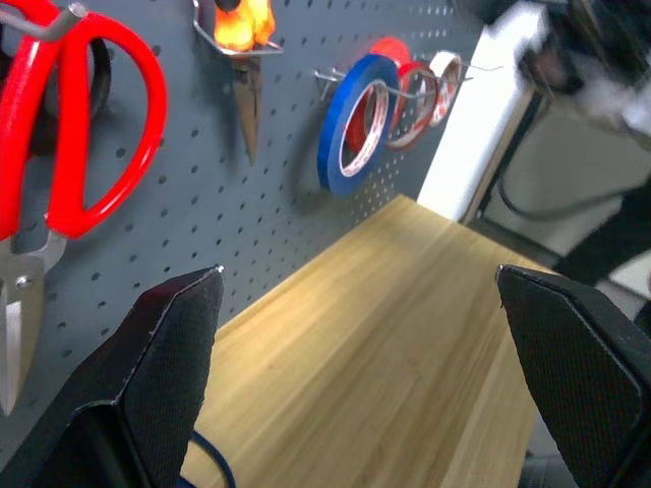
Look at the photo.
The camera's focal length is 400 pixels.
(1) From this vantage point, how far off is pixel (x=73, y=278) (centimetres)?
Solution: 23.0 cm
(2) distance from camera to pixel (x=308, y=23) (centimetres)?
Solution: 28.4 cm
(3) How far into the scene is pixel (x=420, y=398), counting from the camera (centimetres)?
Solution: 37.3 cm
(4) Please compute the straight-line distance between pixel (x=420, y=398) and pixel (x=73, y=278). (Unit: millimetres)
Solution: 303 mm
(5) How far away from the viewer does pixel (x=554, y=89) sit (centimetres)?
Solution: 23.0 cm
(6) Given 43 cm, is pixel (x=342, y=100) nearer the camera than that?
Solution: yep
